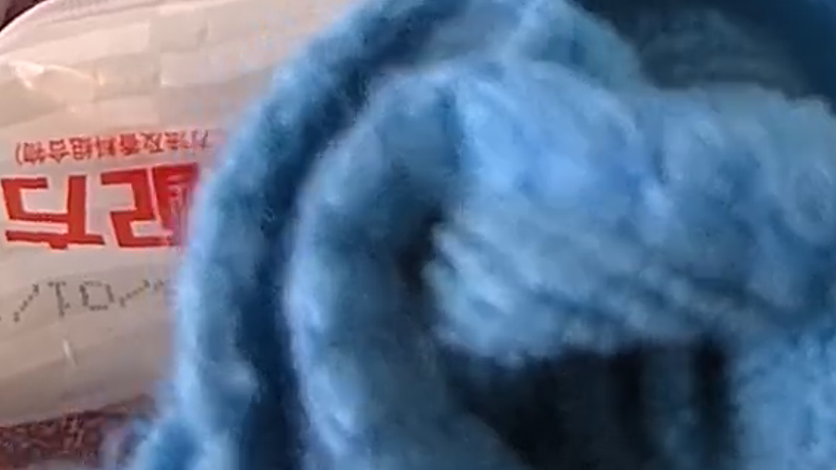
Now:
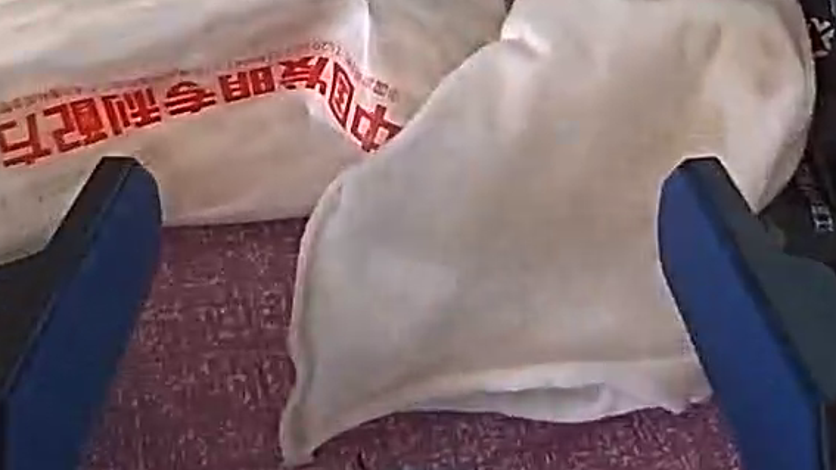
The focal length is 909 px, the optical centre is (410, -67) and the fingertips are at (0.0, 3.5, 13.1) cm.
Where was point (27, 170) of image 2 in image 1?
[48, 258]
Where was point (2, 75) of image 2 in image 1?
[41, 100]
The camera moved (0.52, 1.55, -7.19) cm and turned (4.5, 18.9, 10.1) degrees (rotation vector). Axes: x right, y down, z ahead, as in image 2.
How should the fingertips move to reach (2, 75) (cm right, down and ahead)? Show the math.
Match in image 1: (41, 100)
Lens distortion: large, but it has little effect on this depth
With the camera's turn undone = (41, 100) rotated by (-4.5, -18.9, -10.1) degrees = (-338, 331)
Shift in x = -338 - 2 = -340 px
Pixels from centre = -338 - 410 = -748 px
Depth = (focal length × move right - pixels from centre × move ahead) / shift = (909 × 0.52 - (-748) × (-7.19)) / (-340) = (472.68 - 5378.12) / (-340) = -4905.44 / (-340) = 14.4 cm
Right of the camera ≈ -7.0 cm
Down from the camera ≈ 2.5 cm
Offset = (right, down, depth) - fingertips = (-7.0, 2.5, 14.4) - (0.0, 3.5, 13.1) = (-7.0, -1.0, 1.3) cm
Between the fingers? no
